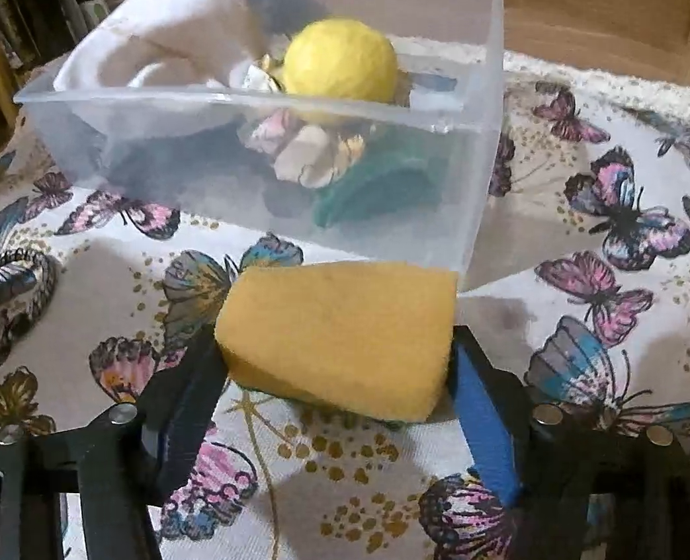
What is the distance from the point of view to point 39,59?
0.814ft

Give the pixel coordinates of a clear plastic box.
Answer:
(483,126)

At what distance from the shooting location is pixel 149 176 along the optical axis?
0.590ft

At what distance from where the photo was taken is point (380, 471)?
115 mm

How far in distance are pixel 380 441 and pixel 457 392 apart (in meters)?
0.033

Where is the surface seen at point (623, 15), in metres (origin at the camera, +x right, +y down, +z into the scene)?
(0.268, -0.237, 0.256)

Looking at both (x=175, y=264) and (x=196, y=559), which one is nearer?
(x=196, y=559)

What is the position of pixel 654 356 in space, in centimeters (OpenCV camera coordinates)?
(11.5, 3.2, 11.9)

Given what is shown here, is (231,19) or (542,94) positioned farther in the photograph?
(542,94)

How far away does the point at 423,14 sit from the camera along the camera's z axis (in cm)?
21.3

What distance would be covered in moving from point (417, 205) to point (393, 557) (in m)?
0.111

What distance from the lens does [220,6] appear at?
0.160m

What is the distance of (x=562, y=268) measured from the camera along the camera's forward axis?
0.159 m

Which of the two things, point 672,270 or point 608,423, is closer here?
point 608,423

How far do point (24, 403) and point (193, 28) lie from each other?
18.7 centimetres

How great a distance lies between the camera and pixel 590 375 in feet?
0.398

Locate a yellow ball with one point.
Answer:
[341,70]

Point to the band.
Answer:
(26, 278)

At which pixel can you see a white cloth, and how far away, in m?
(172, 40), 0.158 m

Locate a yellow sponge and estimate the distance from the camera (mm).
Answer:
[344,331], 108 mm

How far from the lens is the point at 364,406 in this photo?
0.349 feet

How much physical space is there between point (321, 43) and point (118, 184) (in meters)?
0.136
